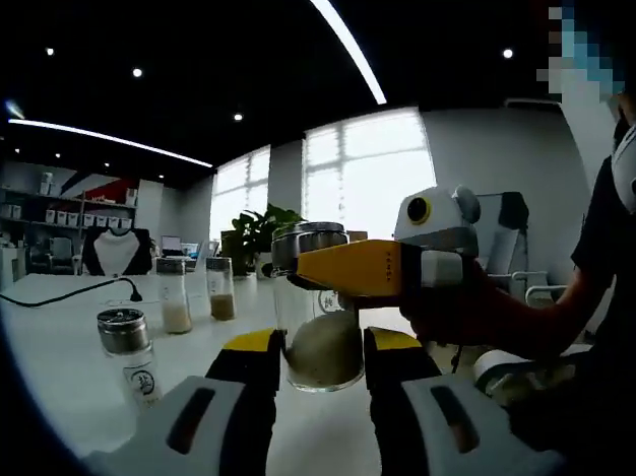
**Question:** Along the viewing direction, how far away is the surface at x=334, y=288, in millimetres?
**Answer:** The depth is 84 mm.

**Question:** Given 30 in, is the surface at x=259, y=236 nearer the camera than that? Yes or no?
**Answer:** no

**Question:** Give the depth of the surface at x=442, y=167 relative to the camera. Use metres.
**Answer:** The depth is 1.945 m.

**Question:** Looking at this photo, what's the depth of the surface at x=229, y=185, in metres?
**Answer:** It's 3.815 m away.

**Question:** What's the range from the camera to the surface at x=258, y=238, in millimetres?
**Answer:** The camera is 1000 mm from the surface at x=258, y=238.

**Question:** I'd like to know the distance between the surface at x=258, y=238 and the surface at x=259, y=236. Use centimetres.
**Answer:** Close to 0.7 cm.

